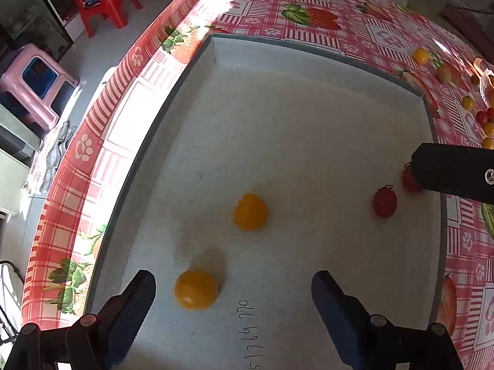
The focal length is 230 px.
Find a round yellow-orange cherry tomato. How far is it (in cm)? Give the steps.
Location: (196, 289)
Opposite edges: (176, 281), (217, 297)
Size in pixels = √((217 − 176)² + (297 − 281)²) = 44 px
Physical size ≈ 2.4 cm
Depth = focal length × physical size ÷ size in pixels = 230 × 2.4 ÷ 44 = 12.5 cm
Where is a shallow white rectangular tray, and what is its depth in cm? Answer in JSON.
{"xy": [306, 105], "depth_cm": 17.3}
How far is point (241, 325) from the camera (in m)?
0.128
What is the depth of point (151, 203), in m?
0.155
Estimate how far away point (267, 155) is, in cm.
16.0
